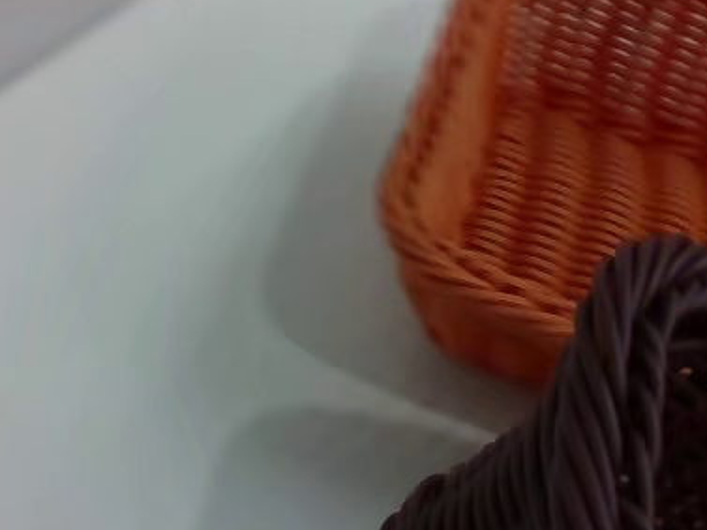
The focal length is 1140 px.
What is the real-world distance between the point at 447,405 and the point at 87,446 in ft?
0.435

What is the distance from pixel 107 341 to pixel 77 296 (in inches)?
0.93

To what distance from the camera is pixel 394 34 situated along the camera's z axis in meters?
0.557

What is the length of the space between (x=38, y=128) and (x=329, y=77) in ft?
0.444

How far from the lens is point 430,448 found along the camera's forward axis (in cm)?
41.4

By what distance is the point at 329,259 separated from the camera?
463 mm

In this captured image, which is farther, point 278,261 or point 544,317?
point 278,261

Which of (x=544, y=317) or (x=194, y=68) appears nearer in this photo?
(x=544, y=317)

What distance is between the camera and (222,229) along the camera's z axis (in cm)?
46.4

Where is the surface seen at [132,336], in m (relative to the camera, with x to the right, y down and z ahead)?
(-0.083, 0.027, 0.426)

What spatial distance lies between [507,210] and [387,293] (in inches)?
2.28

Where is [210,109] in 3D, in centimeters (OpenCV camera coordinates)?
(-6.3, -6.9, 50.6)

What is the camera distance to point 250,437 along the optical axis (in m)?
0.407

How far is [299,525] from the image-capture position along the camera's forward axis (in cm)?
38.8

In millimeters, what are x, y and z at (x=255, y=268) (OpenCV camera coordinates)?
(-39, 1, 455)

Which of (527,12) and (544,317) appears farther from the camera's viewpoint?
(527,12)

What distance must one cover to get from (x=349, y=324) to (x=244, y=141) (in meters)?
0.105

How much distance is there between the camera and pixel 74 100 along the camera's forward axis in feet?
1.623

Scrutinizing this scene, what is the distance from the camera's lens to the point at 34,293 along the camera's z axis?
1.413 ft

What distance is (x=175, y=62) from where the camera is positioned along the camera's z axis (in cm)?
52.0

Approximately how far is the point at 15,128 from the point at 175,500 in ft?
0.607
